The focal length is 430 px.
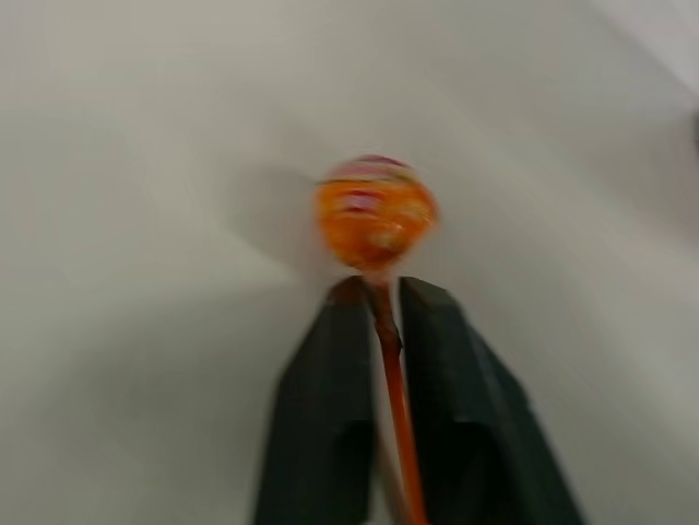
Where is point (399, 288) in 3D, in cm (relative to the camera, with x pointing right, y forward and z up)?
(1.1, 9.3, -0.5)

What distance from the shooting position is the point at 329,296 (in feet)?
0.29

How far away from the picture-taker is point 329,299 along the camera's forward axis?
85 millimetres

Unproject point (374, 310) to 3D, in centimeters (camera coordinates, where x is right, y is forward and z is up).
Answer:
(0.5, 9.3, -1.0)

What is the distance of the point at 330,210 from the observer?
10.5 centimetres

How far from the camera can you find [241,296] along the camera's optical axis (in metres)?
0.10

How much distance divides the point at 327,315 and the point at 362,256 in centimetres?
2.8

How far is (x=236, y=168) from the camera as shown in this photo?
10.6 cm

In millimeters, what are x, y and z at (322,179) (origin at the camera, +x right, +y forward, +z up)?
(-7, 111, 22)

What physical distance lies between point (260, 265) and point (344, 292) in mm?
23

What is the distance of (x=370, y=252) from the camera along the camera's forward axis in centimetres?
10.1

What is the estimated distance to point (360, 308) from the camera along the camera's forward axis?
0.252 ft

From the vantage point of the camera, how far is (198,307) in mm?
92

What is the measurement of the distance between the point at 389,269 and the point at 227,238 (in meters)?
0.04

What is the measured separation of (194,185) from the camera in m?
0.10
